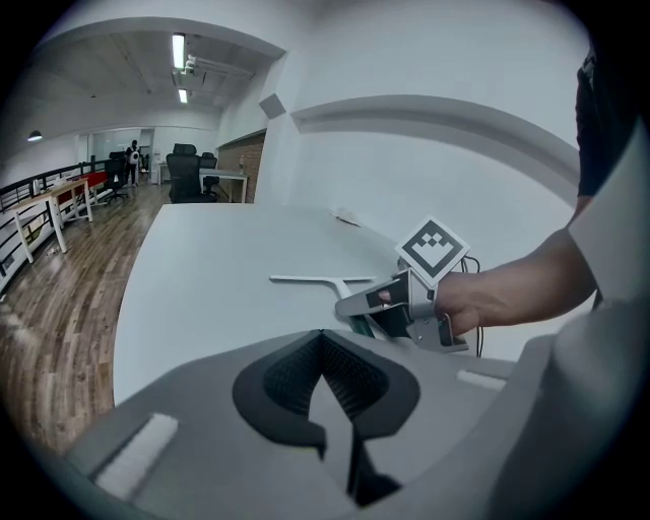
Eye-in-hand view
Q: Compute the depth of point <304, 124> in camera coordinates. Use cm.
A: 118.0 cm
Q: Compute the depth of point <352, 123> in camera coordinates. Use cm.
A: 85.1 cm
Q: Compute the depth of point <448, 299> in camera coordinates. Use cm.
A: 14.2 cm
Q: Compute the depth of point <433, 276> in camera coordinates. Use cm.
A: 14.8 cm
